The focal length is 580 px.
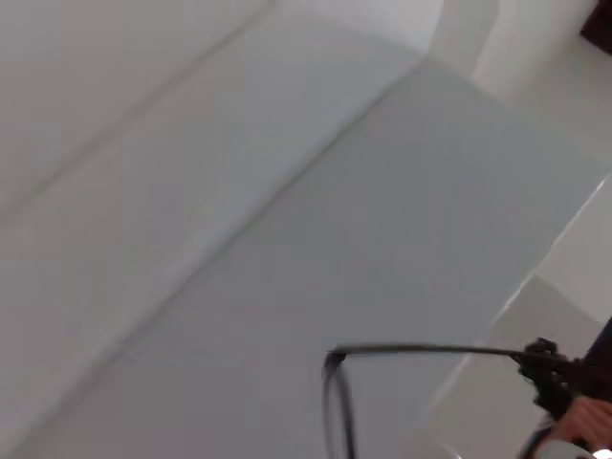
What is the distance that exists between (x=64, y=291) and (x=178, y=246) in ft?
0.613

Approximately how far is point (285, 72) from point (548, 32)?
1.618 metres

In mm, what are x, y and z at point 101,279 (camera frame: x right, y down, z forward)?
(-240, 57, 710)

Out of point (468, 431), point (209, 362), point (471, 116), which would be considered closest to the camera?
point (209, 362)

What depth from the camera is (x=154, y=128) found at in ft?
1.974

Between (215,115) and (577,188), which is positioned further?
(577,188)

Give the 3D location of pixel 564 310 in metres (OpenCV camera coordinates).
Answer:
(0.927, 0.272, 2.060)

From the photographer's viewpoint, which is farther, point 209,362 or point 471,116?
point 471,116

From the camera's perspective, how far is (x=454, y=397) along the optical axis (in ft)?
6.350

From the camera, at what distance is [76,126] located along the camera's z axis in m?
0.513

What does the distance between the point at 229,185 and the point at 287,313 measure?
0.696 ft

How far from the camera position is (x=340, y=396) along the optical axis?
0.826m

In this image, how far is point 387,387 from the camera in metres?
0.831

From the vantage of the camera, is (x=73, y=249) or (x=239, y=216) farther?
(x=239, y=216)

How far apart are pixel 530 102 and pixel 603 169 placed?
5.052ft

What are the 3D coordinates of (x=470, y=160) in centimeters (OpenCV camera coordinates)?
(29.2, -12.4, 100.0)

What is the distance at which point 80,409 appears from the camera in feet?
2.677

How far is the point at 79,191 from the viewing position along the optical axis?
0.573 metres

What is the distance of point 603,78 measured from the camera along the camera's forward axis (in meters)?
2.472

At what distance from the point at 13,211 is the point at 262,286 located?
43.4cm

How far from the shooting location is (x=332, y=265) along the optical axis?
2.988 feet

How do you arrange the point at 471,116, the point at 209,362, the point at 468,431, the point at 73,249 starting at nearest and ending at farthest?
1. the point at 73,249
2. the point at 209,362
3. the point at 471,116
4. the point at 468,431

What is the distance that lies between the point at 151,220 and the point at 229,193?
0.153 metres
